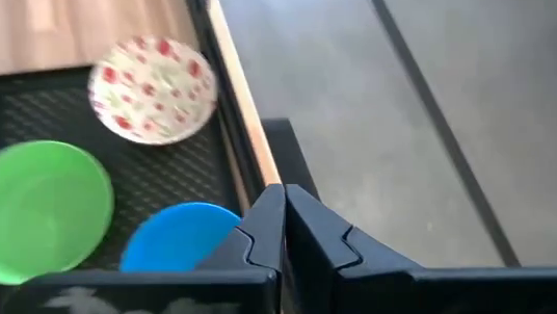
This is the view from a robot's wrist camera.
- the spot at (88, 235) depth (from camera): 29.5cm
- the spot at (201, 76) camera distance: 35.8cm
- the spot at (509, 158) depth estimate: 160.1cm
